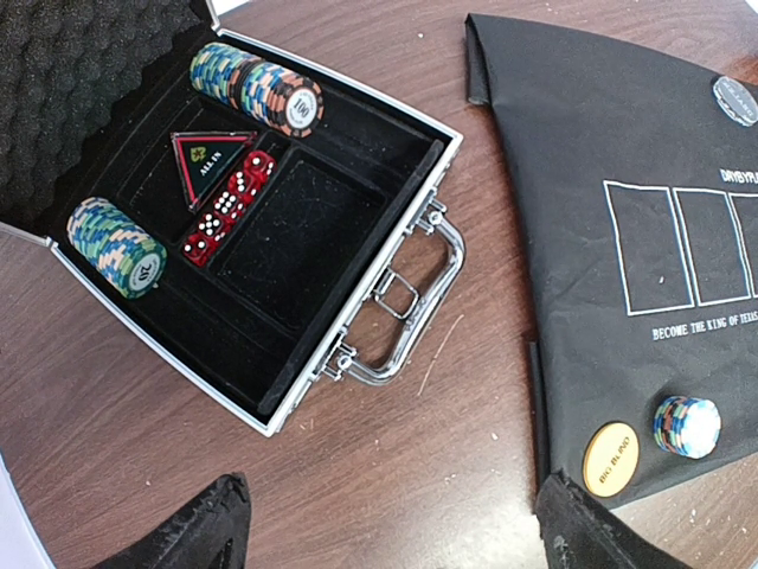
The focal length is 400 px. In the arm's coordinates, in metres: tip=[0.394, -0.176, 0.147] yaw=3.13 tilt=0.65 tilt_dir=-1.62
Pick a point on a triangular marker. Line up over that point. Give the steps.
Triangular marker: at (206, 154)
Going straight down, the gripper lands at: (391, 433)
Offset right in the picture ≈ -0.125 m
Offset up in the picture ≈ 0.177 m
Picture right, in the arm's axes = (cos(yaw), sin(yaw)) = (cos(3.13), sin(3.13)) = (-1.000, 0.012)
Picture up, in the arm's axes = (-sin(yaw), cos(yaw)) = (-0.012, -1.000)
Move = offset right × picture right + offset up × picture up = -0.125 × (-1.000, 0.012) + 0.177 × (-0.012, -1.000) = (0.123, -0.178) m
Target = tip + move = (0.394, -0.176) + (0.123, -0.178) = (0.517, -0.354) m
Length of the move = √(0.123² + (-0.178)²) = 0.216 m
Lined up before moving (within 0.02 m)? 0.216 ≥ 0.02, so no
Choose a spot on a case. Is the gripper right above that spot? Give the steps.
Case: at (254, 326)
Going straight down, the gripper lands at: (391, 433)
Offset right in the picture ≈ -0.081 m
Offset up in the picture ≈ 0.061 m
Picture right, in the arm's axes = (cos(yaw), sin(yaw)) = (cos(3.13), sin(3.13)) = (-1.000, 0.012)
Picture up, in the arm's axes = (-sin(yaw), cos(yaw)) = (-0.012, -1.000)
Move = offset right × picture right + offset up × picture up = -0.081 × (-1.000, 0.012) + 0.061 × (-0.012, -1.000) = (0.080, -0.062) m
Target = tip + move = (0.394, -0.176) + (0.080, -0.062) = (0.474, -0.238) m
Length of the move = √(0.080² + (-0.062)²) = 0.101 m
Lined up (within 0.02 m)? 0.101 ≥ 0.02, so no
